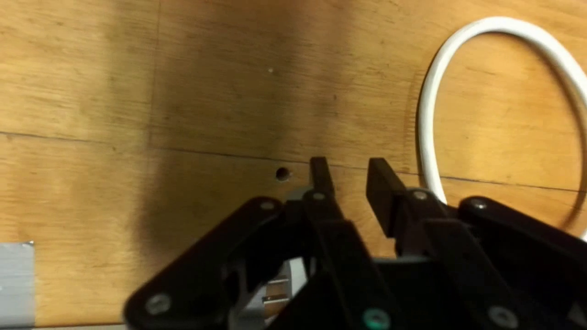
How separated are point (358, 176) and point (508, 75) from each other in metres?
0.137

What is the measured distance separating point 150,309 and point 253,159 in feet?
0.472

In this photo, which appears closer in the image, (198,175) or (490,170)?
(198,175)

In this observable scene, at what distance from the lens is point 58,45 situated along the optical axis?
0.183 metres

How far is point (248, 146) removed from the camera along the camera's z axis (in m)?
0.213

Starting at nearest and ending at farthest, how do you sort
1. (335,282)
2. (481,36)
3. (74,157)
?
(335,282) < (74,157) < (481,36)

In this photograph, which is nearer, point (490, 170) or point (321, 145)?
point (321, 145)

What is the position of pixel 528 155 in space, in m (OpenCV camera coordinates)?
(0.182, -0.009, 0.262)

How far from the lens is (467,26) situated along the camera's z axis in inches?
9.14

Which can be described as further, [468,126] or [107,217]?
[468,126]

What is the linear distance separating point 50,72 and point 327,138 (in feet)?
0.536

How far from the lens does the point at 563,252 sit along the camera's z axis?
96 millimetres

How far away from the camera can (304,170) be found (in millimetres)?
223

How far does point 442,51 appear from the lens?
230 millimetres

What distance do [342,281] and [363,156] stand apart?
0.538 ft

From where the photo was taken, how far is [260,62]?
0.208 metres

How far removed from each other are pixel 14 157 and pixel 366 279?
20.3cm

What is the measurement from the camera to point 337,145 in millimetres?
226

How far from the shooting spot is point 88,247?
19.8 centimetres

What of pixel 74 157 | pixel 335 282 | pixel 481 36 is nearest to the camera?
pixel 335 282

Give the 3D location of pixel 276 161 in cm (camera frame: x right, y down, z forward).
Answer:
(-1.2, -0.4, 21.8)

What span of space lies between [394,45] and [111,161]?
193 mm

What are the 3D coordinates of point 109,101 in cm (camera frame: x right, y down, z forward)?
(-10.5, -3.8, 19.1)
